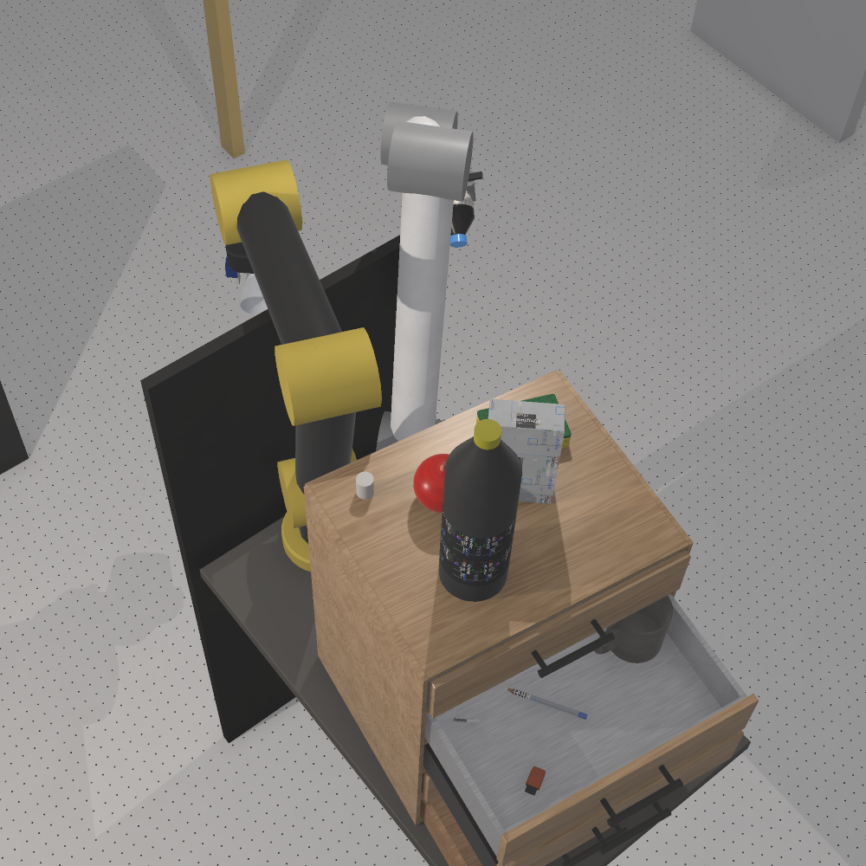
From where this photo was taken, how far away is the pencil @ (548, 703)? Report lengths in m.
Roughly 1.89 m.
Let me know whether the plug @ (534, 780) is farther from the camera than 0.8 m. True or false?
True.
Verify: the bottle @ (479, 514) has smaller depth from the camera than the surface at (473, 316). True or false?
True.
